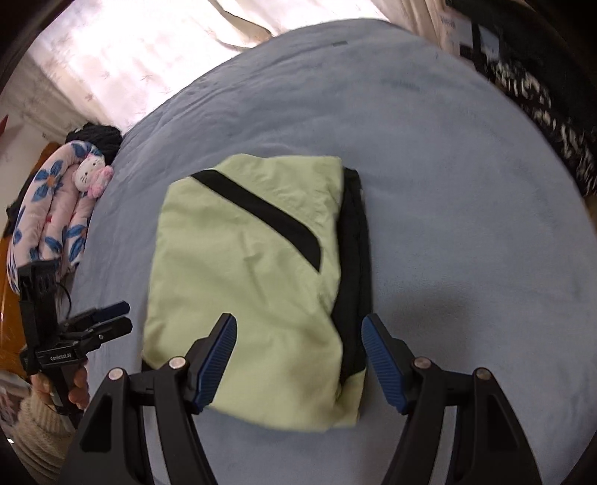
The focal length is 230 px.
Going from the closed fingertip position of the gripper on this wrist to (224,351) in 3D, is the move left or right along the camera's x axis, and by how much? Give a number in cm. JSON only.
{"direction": "left", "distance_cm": 3.5}

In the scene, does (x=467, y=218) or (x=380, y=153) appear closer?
(x=467, y=218)

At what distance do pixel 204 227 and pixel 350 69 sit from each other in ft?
1.411

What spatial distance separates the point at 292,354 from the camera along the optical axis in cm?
20.4

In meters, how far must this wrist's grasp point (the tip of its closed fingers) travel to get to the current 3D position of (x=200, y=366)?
0.068

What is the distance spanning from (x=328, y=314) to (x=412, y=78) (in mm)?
431

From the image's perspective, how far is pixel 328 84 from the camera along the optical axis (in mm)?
354

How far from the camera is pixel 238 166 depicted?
273mm

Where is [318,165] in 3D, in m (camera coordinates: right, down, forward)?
(0.021, -0.099, 0.234)

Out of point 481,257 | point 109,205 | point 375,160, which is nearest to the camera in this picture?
point 481,257

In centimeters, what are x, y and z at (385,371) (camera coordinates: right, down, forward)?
(3.5, 4.7, 8.1)

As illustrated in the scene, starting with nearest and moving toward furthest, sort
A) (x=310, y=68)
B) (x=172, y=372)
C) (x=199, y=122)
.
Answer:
(x=172, y=372) < (x=310, y=68) < (x=199, y=122)

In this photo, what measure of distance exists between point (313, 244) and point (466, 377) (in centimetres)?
18.2

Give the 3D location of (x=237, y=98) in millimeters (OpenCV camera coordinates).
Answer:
(-157, -398, 461)

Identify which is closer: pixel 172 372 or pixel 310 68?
pixel 172 372

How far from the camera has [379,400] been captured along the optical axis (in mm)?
168

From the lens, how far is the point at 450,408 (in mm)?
138

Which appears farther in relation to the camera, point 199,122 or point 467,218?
point 199,122

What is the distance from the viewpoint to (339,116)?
1.024 feet

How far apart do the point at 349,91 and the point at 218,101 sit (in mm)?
381

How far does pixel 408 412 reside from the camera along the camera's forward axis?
2.32 inches

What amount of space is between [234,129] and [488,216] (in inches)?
18.10

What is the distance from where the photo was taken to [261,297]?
0.762 ft

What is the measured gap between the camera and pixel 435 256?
0.197 m

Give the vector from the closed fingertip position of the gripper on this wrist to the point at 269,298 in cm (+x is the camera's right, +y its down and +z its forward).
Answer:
(-3.1, 0.6, 10.1)

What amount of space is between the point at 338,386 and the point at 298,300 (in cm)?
9.1

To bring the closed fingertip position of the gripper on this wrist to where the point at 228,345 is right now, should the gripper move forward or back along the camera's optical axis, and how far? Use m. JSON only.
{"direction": "back", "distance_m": 0.029}
